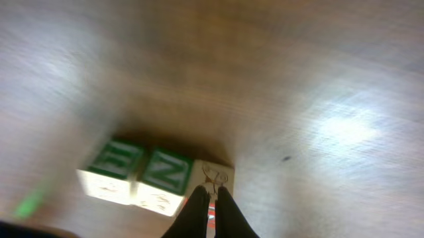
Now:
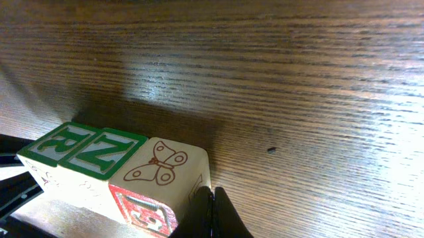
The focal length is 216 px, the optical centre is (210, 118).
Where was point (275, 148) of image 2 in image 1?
[289, 157]
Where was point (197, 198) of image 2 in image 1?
on the gripper
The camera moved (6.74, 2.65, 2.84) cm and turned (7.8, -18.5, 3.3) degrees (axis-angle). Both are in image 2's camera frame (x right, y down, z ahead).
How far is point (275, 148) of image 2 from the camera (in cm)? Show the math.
Same point in image 1: (289, 157)
Lens distortion: small
With the camera's turn undone = (289, 157) rotated by (-7.8, 18.5, -3.3) degrees = (392, 192)
Shift in x = 392 − 275 = 117 px
Pixels from centre = 392 − 210 = 182 px
Depth = (focal length × move right − pixels from centre × move ahead) / shift = (216 × 6.74 − 182 × 2.84) / 117 = (1455.84 − 516.88) / 117 = 938.96 / 117 = 8.0 cm
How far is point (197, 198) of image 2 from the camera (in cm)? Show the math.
Same point in image 1: it moves with the camera, so can't triangulate
Depth ≈ 8.0 cm
